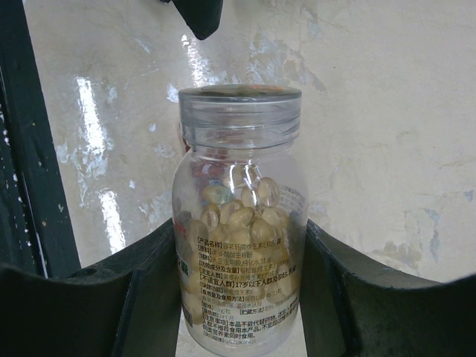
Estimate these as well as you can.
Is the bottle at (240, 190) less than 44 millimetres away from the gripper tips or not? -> no
